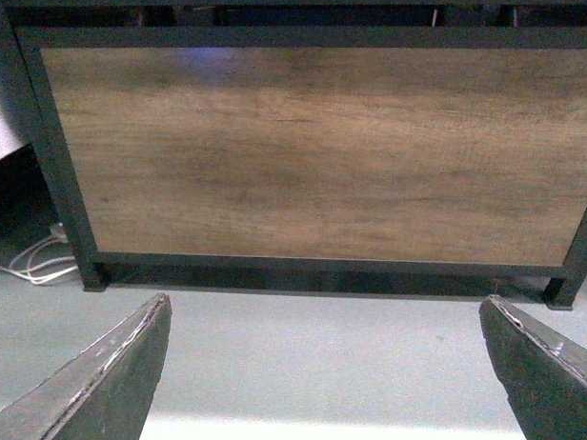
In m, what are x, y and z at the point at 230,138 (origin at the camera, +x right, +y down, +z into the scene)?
(-0.106, -0.136, 0.633)

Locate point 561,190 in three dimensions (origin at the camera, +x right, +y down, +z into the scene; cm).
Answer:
(46.8, -5.1, 65.8)

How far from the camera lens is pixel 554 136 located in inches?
23.94

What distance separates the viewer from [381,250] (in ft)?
2.441

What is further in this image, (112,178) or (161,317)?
(112,178)

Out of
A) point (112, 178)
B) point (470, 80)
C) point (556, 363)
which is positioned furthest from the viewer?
point (112, 178)

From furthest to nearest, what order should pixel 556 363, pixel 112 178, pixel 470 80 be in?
1. pixel 112 178
2. pixel 470 80
3. pixel 556 363

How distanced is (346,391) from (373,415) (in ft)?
0.191

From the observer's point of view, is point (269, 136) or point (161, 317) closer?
point (161, 317)

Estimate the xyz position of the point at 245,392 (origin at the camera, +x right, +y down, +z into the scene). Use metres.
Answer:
(-0.083, 0.297, 0.645)

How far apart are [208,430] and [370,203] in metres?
0.462

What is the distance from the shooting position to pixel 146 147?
2.127 ft

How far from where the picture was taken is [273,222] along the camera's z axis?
0.720 metres

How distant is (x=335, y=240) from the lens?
0.738 m

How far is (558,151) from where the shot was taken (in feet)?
2.037

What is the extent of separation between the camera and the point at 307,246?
0.749m

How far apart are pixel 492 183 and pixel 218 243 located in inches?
20.27

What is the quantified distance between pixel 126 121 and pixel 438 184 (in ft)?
1.776

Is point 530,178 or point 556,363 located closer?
point 556,363

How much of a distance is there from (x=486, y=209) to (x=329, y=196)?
0.285 m

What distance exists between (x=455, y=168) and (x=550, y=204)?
0.196 meters

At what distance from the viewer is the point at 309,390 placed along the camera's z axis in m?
0.649

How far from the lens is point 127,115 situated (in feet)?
2.037
